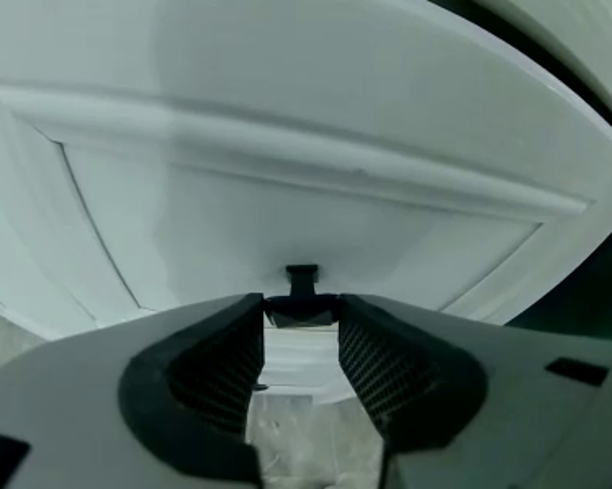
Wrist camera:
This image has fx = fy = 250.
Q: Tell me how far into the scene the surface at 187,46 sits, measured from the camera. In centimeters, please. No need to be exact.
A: 5 centimeters or so.
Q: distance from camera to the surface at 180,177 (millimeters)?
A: It's about 90 millimeters away.
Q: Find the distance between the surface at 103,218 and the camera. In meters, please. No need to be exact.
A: About 0.11 meters from the camera.
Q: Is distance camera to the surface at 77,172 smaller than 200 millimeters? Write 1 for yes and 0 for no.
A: 1
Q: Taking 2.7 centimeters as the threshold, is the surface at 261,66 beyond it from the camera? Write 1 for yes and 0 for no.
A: 1
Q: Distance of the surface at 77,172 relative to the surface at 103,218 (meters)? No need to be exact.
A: That's roughly 0.03 meters.
